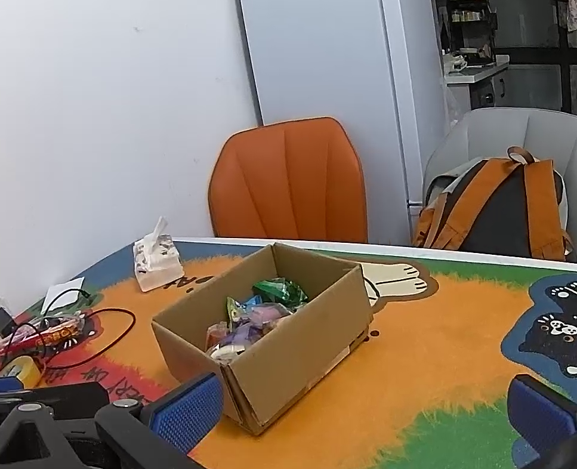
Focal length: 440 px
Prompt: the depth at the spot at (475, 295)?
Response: 0.572 m.

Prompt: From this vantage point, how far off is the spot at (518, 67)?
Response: 2.829 m.

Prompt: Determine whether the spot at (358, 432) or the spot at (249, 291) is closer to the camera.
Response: The spot at (358, 432).

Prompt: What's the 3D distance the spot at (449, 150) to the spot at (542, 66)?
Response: 2.402 m.

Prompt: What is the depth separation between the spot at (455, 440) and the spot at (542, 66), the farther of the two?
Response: 2.372 m.

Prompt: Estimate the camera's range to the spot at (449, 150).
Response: 1.091 m.

